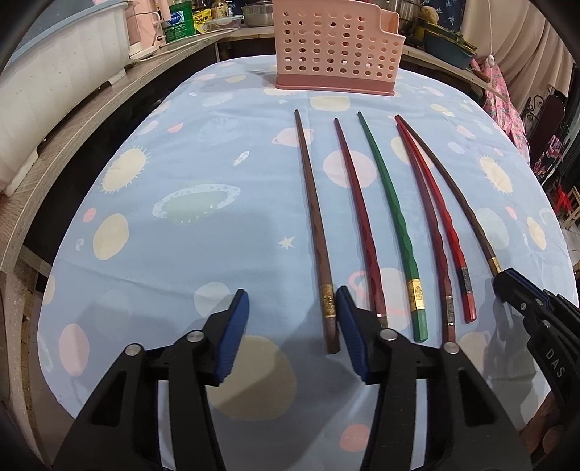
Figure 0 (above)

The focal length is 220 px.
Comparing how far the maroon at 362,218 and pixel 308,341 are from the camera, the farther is the maroon at 362,218.
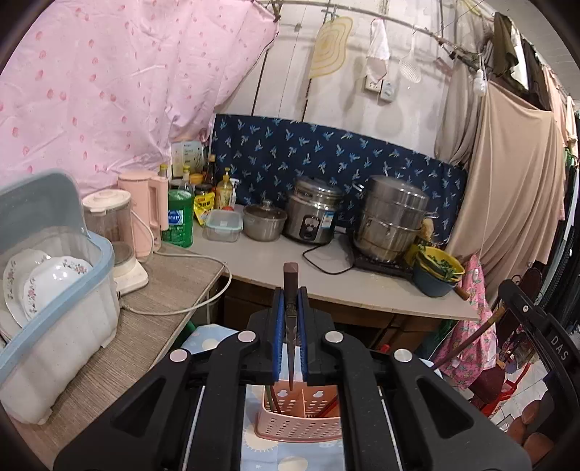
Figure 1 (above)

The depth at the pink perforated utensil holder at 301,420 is 22.4 cm.
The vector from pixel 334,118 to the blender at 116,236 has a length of 113.4 cm.
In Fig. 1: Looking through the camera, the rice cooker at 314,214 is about 89.8 cm away.
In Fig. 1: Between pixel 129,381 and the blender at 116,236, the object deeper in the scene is the blender at 116,236.
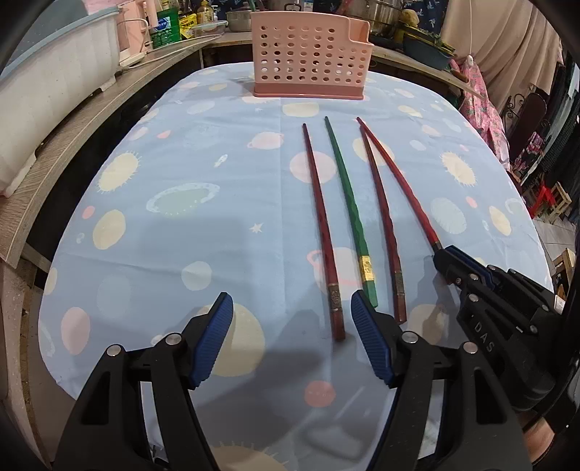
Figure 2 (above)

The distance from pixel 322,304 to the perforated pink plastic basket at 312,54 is 32.4 cm.
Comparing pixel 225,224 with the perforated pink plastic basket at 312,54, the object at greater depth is the perforated pink plastic basket at 312,54.
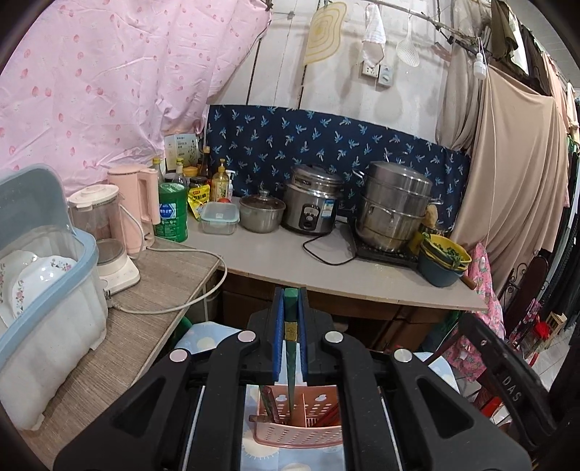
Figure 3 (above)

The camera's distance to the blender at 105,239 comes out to 43.6 cm.
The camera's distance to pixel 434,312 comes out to 77.4 cm.
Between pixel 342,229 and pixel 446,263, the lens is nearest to pixel 446,263.
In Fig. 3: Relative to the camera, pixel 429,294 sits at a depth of 67.8 cm.
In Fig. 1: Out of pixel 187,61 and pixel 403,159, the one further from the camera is pixel 403,159.
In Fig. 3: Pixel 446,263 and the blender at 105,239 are 108.0 cm apart.
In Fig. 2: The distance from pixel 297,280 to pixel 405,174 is 16.9 cm.
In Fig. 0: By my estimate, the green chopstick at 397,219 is 14.9 cm from the camera.
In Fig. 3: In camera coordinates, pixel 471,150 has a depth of 86.4 cm.
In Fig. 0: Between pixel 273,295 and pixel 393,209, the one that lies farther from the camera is pixel 393,209.
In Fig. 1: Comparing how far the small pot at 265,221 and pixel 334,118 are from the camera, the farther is pixel 334,118.
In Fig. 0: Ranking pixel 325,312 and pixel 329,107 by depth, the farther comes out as pixel 329,107.
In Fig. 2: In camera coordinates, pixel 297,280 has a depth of 15.5 cm.
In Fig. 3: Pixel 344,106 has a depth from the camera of 101.6 cm.
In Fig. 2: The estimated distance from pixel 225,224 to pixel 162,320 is 9.2 cm.
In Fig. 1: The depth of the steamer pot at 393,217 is 77.8 cm.
